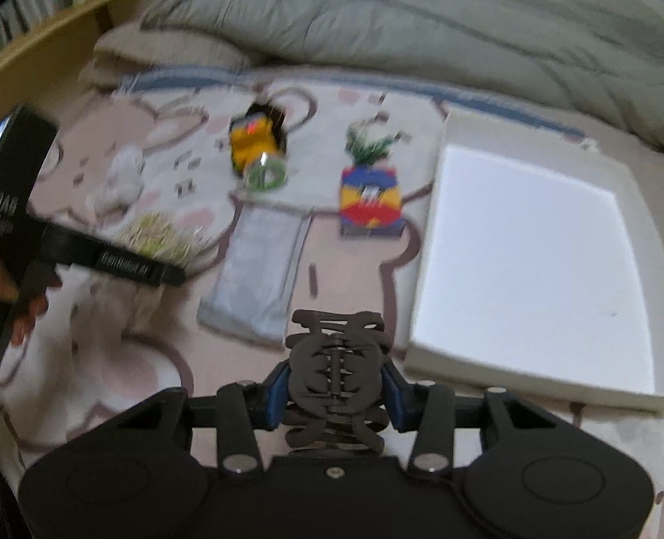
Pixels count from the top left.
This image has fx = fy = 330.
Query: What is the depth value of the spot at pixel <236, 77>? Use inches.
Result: Approximately 21.2 inches.
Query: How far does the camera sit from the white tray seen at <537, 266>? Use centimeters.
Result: The camera is 26.8 centimeters from the white tray seen at <537, 266>.
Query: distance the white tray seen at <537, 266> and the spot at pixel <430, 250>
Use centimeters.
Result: I'd say 10.9 centimeters.
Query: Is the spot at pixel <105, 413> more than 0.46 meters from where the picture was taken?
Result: no
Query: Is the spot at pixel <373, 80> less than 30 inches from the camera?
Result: yes
